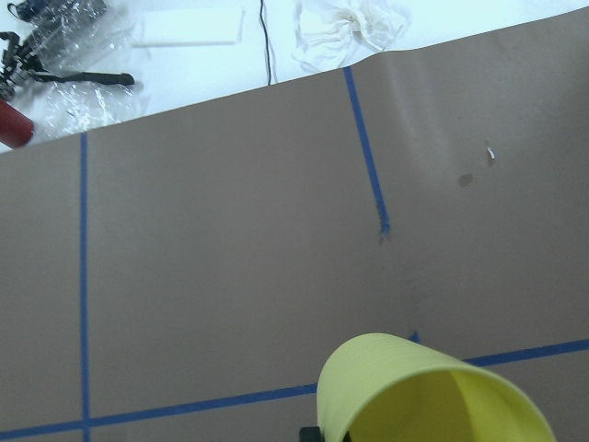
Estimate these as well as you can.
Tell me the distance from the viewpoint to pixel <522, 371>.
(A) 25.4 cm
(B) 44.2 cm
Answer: B
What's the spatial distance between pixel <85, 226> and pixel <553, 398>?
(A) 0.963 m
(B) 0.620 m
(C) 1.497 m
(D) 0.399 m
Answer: B
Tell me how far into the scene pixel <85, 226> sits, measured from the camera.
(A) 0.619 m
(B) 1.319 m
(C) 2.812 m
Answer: A
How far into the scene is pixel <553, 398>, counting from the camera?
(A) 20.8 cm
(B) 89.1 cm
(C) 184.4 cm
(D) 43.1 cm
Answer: D
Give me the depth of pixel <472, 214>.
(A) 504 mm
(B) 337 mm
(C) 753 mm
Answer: A
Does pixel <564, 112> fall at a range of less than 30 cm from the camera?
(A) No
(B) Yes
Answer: A
